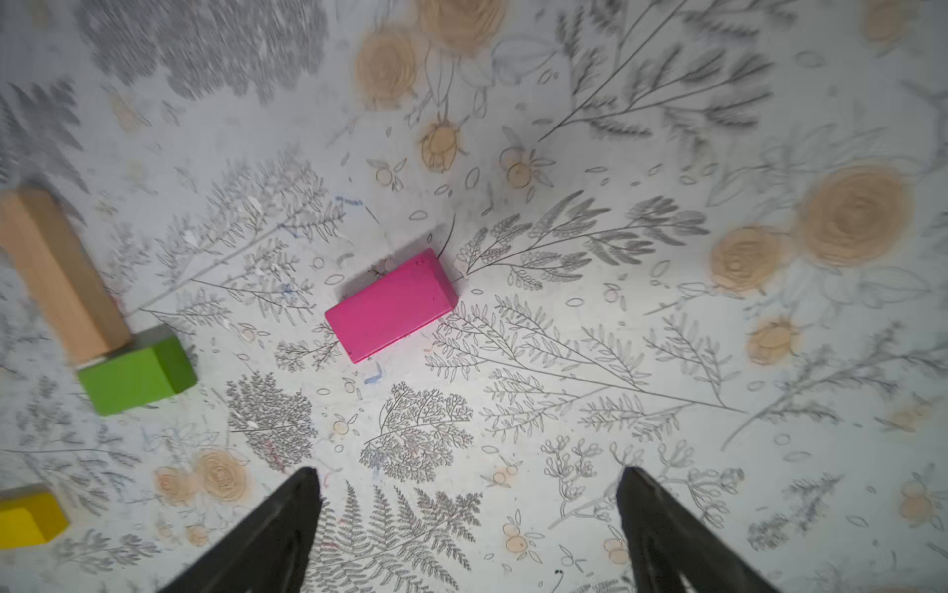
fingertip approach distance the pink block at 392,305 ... 0.08 m.
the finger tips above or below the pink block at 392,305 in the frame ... Below.
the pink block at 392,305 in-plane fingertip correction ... Left: 0.04 m, up: 0.01 m.
